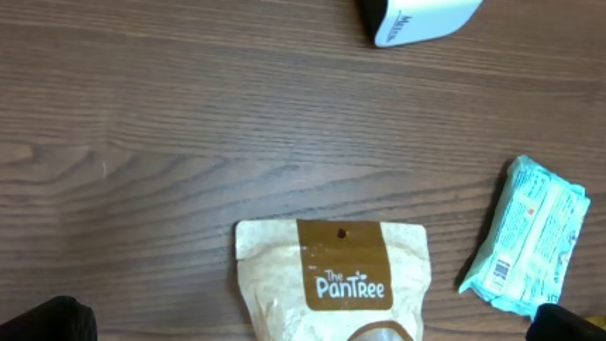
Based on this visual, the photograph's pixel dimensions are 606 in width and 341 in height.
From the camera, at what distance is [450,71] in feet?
1.32

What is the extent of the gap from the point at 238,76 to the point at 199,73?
1.19 inches

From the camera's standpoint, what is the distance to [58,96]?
32.4 cm

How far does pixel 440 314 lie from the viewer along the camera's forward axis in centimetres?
36.4

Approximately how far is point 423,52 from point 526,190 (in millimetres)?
145

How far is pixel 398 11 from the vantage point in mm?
339

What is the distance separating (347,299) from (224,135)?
0.15 metres

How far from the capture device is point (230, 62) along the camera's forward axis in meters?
0.36

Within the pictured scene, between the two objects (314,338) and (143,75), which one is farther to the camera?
(143,75)

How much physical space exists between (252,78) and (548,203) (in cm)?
26.1

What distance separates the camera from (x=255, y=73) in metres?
0.36

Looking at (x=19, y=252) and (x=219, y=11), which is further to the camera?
(x=219, y=11)

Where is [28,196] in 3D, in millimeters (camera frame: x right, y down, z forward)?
(-185, 18, 309)

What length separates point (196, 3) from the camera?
14.14 inches

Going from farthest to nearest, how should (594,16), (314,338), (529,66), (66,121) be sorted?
(594,16) > (529,66) > (66,121) > (314,338)

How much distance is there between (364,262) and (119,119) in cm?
20.5

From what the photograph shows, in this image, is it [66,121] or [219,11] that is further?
[219,11]

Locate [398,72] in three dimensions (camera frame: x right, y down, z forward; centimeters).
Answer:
(8.2, -8.4, 39.1)

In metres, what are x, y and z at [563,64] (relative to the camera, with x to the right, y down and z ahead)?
(0.251, -0.103, 0.434)

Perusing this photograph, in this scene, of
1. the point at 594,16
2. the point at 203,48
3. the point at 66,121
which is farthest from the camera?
the point at 594,16

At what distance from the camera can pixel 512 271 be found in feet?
1.18

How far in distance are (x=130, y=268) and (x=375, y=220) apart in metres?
0.18

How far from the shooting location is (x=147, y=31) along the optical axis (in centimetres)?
34.6
